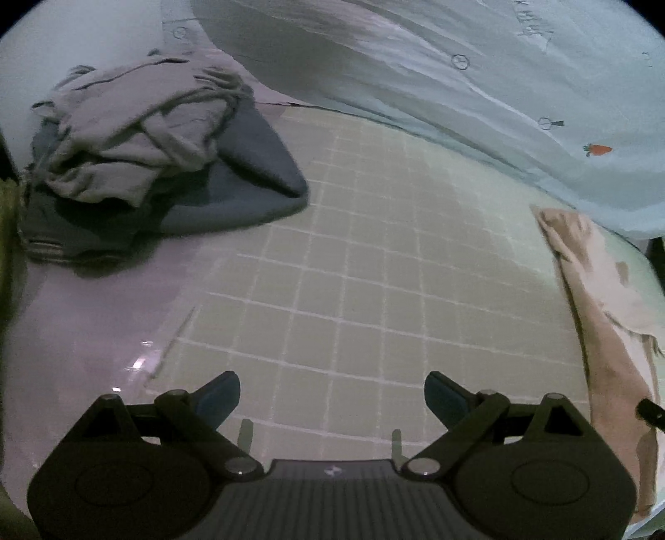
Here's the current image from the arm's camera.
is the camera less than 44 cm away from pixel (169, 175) yes
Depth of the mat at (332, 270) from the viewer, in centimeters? 28 cm
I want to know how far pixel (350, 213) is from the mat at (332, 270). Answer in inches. 3 in
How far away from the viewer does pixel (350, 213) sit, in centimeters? 33 cm
